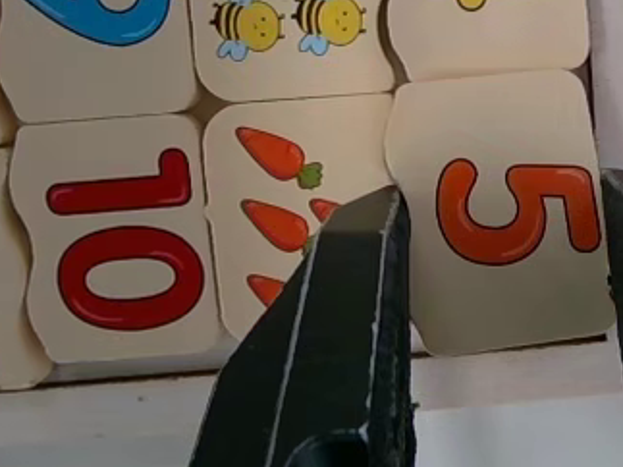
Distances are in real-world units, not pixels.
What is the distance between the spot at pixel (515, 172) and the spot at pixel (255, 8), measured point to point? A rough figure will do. 4cm or so.
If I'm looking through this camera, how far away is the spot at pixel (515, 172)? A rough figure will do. 9cm from the camera.
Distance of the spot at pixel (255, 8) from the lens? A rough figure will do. Depth: 11cm.
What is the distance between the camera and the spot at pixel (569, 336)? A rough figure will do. The depth is 10cm.
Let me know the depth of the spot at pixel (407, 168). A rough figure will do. Roughly 10cm.
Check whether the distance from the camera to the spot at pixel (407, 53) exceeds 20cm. no
